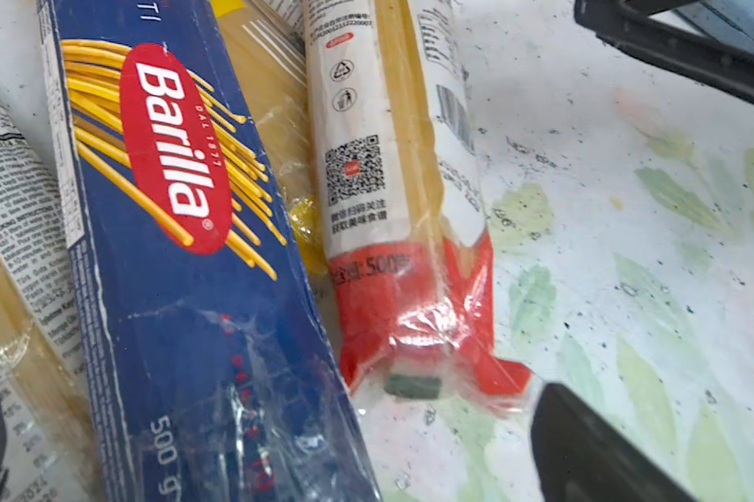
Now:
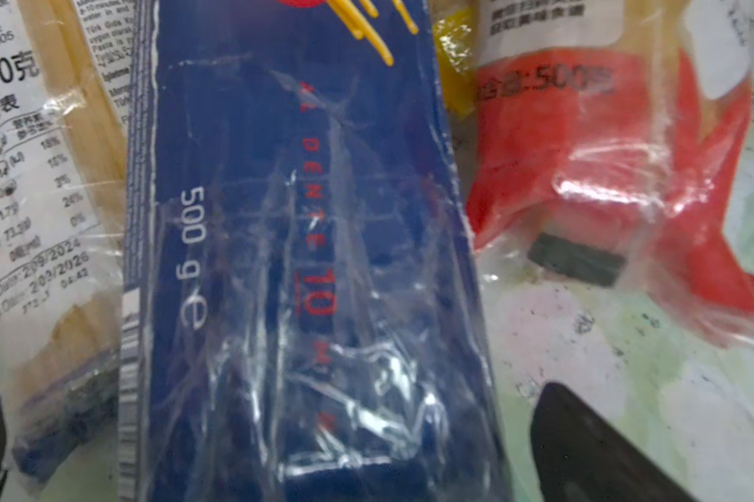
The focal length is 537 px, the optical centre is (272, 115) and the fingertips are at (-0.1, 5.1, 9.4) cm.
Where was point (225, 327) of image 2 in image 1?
out of view
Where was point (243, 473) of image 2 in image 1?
out of view
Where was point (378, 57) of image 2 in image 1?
[267, 277]
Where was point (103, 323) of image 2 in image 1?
out of view
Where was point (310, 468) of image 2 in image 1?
out of view
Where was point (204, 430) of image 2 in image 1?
out of view
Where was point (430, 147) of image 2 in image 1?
[311, 333]
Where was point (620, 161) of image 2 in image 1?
[425, 318]
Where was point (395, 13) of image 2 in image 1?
[269, 234]
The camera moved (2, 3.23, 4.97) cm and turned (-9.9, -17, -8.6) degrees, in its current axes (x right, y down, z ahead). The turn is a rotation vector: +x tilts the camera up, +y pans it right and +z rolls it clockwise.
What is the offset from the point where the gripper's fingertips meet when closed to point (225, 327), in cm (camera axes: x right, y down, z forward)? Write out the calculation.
Match in image 1: out of view, so can't triangulate
Depth ≈ 9.0 cm
Right of the camera ≈ -0.8 cm
Down from the camera ≈ 3.3 cm
Offset = (right, down, depth) - fingertips = (-0.8, 3.3, 9.0) - (-0.1, 5.1, 9.4) = (-0.7, -1.8, -0.4) cm
Between the fingers? maybe
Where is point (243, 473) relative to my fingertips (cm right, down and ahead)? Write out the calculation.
Match in image 1: out of view, so can't triangulate
Depth ≈ 8.2 cm
Right of the camera ≈ -0.4 cm
Down from the camera ≈ 5.2 cm
Offset = (right, down, depth) - fingertips = (-0.4, 5.2, 8.2) - (-0.1, 5.1, 9.4) = (-0.3, 0.1, -1.2) cm
Between the fingers? yes
